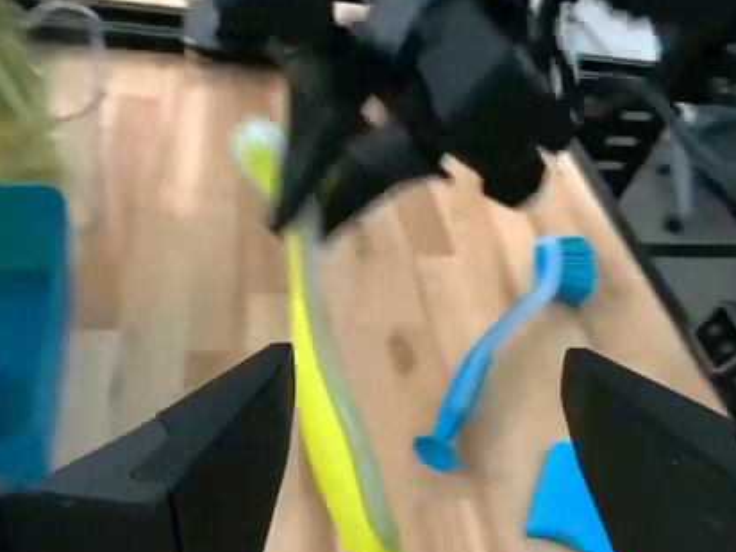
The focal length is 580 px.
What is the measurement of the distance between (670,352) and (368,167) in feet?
1.119

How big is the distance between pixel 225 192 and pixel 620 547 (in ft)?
1.543

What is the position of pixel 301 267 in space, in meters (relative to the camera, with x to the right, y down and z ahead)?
(-0.032, -0.004, 0.278)

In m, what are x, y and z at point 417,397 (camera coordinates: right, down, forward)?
(0.035, 0.084, 0.402)

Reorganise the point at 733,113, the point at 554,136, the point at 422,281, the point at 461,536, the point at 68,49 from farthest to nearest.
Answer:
1. the point at 733,113
2. the point at 68,49
3. the point at 422,281
4. the point at 461,536
5. the point at 554,136

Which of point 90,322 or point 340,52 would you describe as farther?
point 90,322

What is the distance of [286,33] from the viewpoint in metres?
0.211

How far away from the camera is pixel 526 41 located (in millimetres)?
241

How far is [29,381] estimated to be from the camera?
36.1cm

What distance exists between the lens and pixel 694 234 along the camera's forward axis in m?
2.050

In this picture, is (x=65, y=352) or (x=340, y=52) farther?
(x=65, y=352)

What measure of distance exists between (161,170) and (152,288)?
0.454 ft

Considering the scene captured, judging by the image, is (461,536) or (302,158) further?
(461,536)

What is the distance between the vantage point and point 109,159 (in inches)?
20.27

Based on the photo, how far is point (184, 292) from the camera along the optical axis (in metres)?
0.430

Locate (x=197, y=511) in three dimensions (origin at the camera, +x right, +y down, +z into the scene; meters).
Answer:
(-0.019, 0.026, 0.064)

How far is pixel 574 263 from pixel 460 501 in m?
0.231

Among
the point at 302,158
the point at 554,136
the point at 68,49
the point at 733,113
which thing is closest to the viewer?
the point at 554,136

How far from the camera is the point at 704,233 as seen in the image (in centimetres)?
206.0

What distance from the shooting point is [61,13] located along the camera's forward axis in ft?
2.145

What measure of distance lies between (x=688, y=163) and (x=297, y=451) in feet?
7.426

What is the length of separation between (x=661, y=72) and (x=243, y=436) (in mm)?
897

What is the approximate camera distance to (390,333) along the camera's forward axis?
437mm
